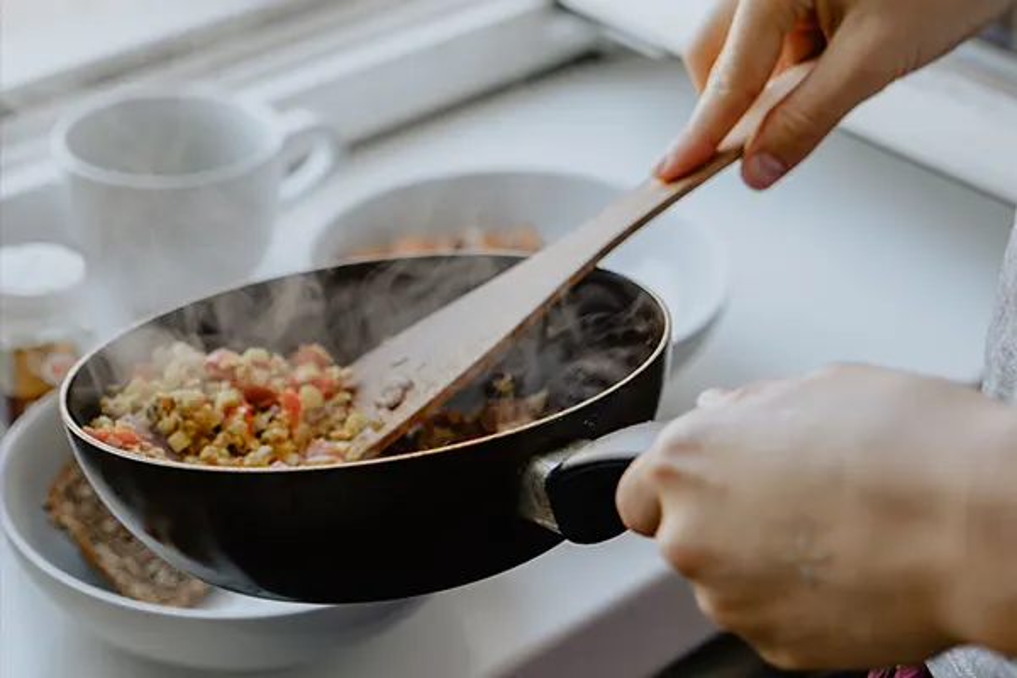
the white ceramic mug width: 9 cm
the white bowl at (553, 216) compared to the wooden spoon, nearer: the wooden spoon
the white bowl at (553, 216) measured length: 16 cm
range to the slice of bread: 86 cm
